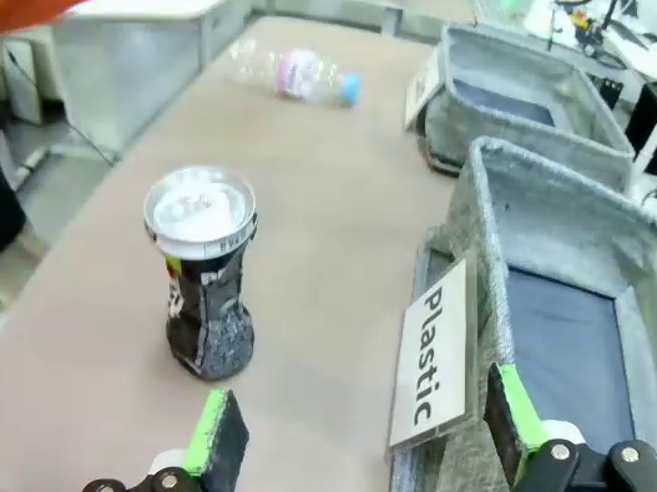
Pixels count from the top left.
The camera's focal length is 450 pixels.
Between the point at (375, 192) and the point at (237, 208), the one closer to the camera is the point at (237, 208).
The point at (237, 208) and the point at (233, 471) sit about 5 inches from each other.
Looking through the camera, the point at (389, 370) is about 12 inches away.
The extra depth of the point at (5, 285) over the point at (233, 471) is 43 inches.
